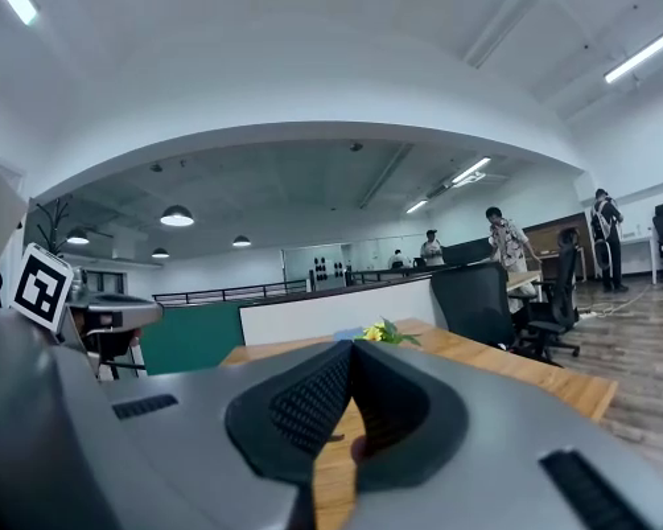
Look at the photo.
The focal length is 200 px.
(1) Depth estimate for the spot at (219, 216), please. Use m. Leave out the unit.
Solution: 5.90
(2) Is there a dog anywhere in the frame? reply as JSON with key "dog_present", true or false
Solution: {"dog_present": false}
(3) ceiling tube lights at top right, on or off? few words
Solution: Switched on
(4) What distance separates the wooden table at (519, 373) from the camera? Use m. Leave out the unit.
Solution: 0.36
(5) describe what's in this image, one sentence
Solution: A wide-angle view past dark gripper fingers shows a wooden desk with a yellow flower on it, in an open office with office chairs, several people and a white ceiling.
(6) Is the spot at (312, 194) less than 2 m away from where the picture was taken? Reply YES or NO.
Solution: NO.
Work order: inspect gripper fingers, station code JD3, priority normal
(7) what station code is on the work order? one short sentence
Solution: The station code is JD3.
